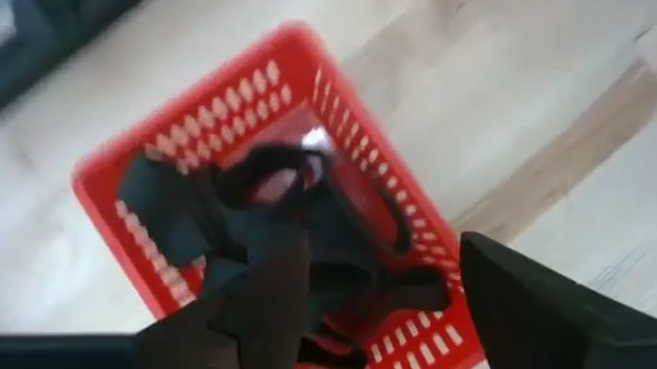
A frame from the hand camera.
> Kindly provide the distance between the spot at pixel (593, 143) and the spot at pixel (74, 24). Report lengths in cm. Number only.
28
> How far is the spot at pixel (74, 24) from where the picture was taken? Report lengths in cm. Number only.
21
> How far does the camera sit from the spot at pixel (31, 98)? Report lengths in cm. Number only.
22
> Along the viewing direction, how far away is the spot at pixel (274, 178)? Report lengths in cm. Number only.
20
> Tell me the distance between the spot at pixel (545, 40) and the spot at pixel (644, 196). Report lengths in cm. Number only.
10
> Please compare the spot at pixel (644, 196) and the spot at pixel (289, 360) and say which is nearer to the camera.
spot at pixel (289, 360)
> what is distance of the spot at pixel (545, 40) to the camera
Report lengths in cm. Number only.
21
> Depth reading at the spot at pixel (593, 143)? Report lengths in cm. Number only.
21
